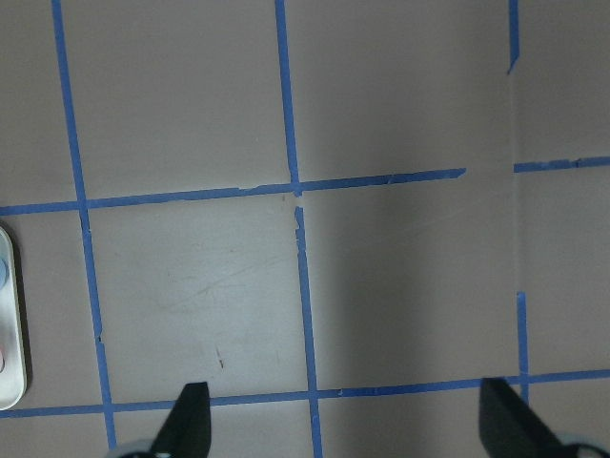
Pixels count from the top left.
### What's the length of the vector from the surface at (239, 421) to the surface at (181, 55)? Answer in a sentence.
Measured point to point, the surface at (239, 421) and the surface at (181, 55) are 41.7 cm apart.

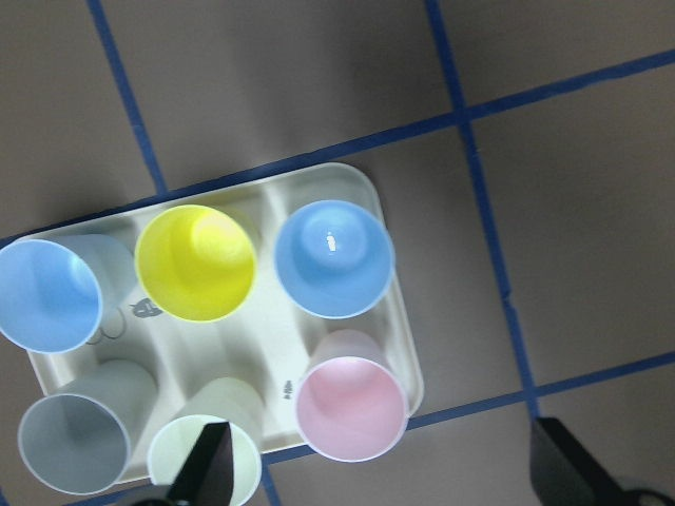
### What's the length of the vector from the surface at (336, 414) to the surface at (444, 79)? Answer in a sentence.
Measured point to point, the surface at (336, 414) and the surface at (444, 79) are 25.1 cm apart.

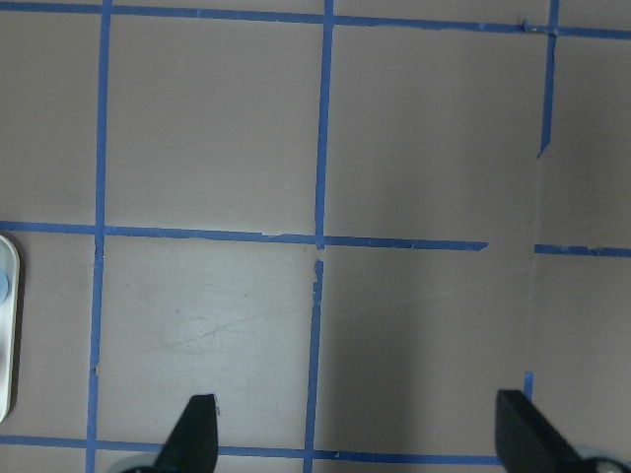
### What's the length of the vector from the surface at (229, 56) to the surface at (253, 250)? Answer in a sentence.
Measured point to point, the surface at (229, 56) and the surface at (253, 250) are 21.3 cm apart.

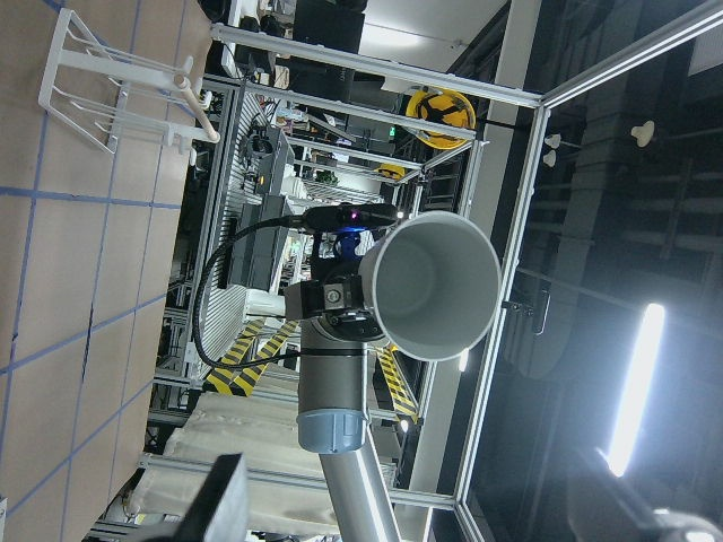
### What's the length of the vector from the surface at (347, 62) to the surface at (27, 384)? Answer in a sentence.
Measured point to point, the surface at (347, 62) and the surface at (27, 384) are 105.2 cm apart.

